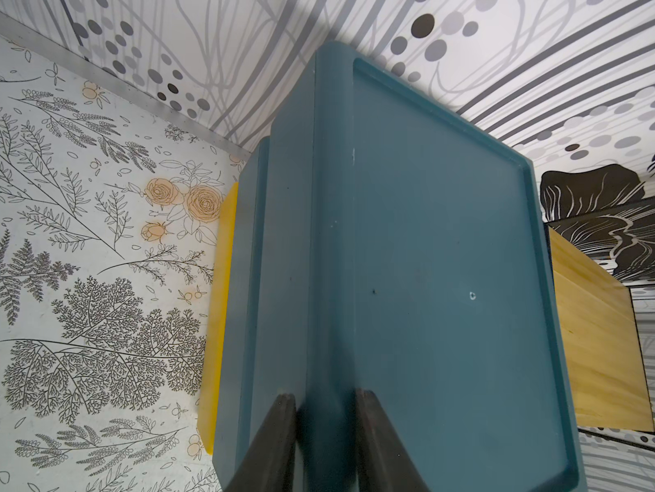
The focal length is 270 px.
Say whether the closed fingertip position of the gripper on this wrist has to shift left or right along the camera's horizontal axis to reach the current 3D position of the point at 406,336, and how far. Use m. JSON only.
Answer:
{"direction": "right", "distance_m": 0.037}

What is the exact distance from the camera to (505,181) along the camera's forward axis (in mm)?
199

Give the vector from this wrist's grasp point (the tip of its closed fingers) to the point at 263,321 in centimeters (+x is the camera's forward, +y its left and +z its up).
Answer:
(4.1, 3.0, 1.6)

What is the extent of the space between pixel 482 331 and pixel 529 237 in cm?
9.4

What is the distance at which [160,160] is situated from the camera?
28.3cm

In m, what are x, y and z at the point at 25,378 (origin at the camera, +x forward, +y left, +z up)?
(0.202, 0.230, -0.094)

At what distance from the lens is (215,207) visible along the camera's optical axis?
0.305m

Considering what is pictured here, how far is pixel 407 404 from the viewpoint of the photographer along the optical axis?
114mm

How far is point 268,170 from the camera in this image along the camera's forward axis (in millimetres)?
172

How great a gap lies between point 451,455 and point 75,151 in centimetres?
35.4

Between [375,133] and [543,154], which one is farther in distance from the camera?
[543,154]

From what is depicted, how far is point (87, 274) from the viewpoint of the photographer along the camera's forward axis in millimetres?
233

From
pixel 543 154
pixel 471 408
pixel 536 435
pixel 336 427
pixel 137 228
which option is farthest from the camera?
pixel 543 154

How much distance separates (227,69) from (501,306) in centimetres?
29.8

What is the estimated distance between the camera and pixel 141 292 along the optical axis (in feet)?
0.827

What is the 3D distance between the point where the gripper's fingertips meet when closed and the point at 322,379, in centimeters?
1.5

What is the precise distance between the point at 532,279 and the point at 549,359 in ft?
0.161

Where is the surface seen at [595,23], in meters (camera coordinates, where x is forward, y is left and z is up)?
(0.193, -0.184, 0.144)

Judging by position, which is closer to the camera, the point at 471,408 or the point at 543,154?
the point at 471,408

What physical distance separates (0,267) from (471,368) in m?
0.335

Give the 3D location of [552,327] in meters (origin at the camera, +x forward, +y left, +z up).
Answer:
(0.186, -0.149, -0.051)

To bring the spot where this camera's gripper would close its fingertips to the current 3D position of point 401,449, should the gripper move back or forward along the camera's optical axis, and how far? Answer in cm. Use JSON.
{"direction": "back", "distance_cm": 2.7}

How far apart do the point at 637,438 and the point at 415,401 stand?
79.0 cm

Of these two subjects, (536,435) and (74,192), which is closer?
(536,435)

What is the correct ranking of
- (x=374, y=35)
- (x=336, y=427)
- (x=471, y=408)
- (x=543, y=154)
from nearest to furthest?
(x=336, y=427) < (x=471, y=408) < (x=374, y=35) < (x=543, y=154)

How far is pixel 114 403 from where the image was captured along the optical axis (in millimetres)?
227

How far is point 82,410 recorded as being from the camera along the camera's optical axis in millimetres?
216
